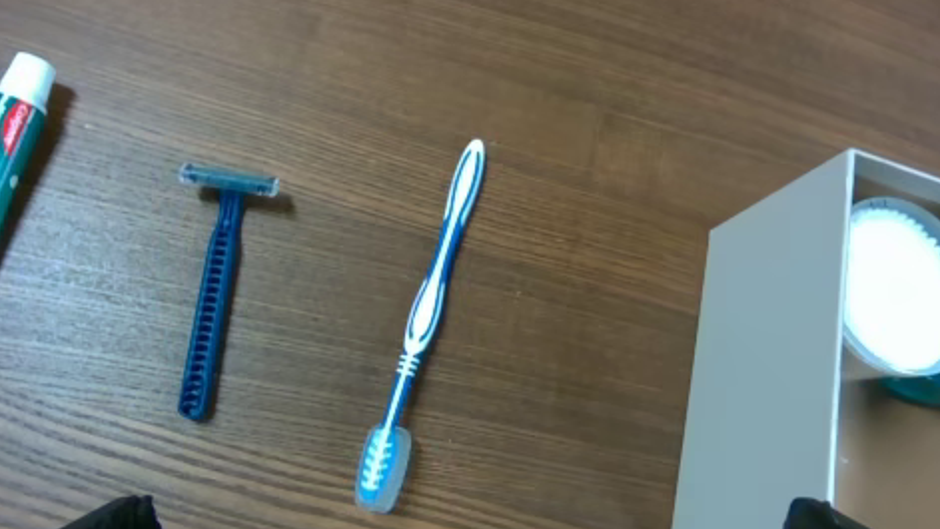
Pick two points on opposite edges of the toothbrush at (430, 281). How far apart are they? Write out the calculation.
Actual size ≈ 18.1 cm
Edge pixels: (372, 509), (465, 147)
Size in pixels = √((465 - 372)² + (509 - 147)²) = 374 px
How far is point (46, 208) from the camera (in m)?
0.289
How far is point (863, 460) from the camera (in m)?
0.347
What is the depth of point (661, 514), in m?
0.317
